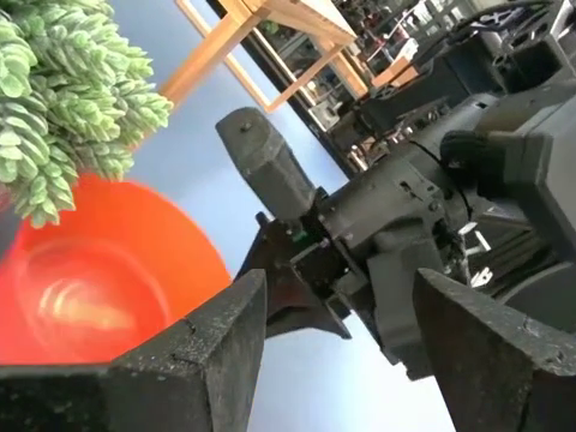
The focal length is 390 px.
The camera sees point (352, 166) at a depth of 0.703 metres.
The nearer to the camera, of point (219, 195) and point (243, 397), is point (243, 397).
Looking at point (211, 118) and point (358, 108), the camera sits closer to point (211, 118).
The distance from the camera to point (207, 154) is 0.375 metres.
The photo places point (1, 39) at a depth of 0.107 metres.
